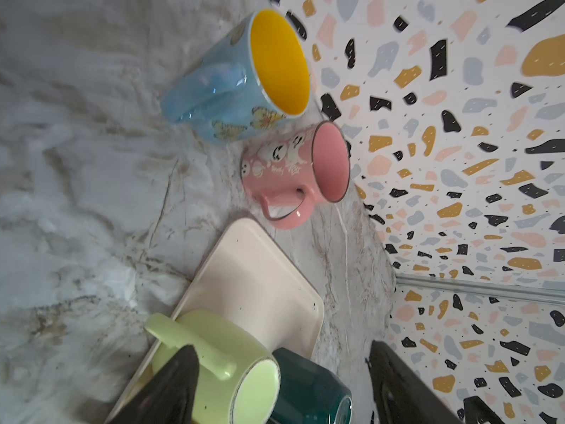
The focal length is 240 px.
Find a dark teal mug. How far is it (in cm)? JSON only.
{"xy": [314, 398], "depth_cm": 28.9}
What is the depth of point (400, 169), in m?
0.553
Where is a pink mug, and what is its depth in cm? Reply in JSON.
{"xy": [297, 170], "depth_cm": 25.2}
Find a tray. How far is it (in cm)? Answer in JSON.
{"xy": [250, 286], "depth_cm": 32.6}
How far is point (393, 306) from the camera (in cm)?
87.1
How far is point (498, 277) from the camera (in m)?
0.697
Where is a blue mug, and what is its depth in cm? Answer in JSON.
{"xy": [245, 90], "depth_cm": 19.5}
